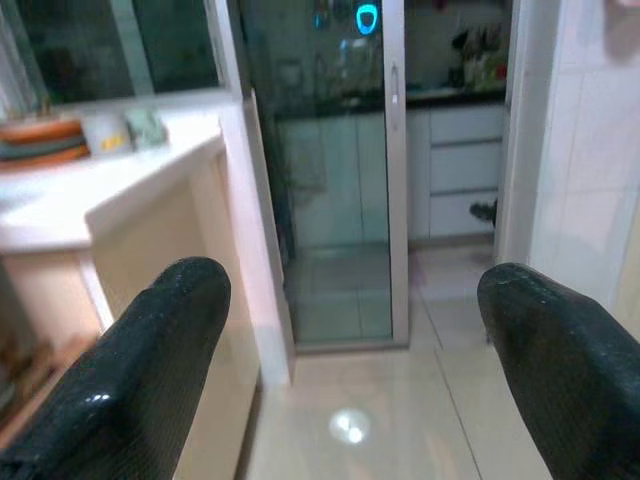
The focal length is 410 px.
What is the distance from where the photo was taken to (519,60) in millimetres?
951

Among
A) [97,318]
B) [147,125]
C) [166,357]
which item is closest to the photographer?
[166,357]

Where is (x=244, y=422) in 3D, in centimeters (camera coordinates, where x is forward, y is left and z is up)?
(101.3, 19.5, -45.8)

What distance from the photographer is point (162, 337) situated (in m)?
0.068

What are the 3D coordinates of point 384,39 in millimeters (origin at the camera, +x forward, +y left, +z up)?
(973, -148, 478)

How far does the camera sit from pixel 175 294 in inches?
2.99

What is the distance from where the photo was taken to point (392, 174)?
1.097 m

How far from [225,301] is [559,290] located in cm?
7.7

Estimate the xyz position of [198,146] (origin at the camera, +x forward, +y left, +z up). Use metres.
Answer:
(0.827, 0.252, 0.188)

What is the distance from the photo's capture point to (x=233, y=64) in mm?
937

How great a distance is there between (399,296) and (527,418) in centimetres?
119.3

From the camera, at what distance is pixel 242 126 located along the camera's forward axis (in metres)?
0.929

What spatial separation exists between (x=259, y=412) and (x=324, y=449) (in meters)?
0.229

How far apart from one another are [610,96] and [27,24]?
53.82 inches

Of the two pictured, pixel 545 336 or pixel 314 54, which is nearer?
pixel 545 336

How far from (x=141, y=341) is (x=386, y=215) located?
3.726 ft

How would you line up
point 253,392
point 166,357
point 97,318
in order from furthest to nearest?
point 253,392, point 97,318, point 166,357

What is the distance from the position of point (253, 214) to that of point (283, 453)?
0.616 metres

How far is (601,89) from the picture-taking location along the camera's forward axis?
2.869 ft

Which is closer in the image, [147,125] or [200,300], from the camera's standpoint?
[200,300]

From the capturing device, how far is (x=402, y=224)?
3.797ft

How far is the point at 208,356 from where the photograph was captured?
10.3cm

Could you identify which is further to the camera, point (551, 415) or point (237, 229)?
point (237, 229)
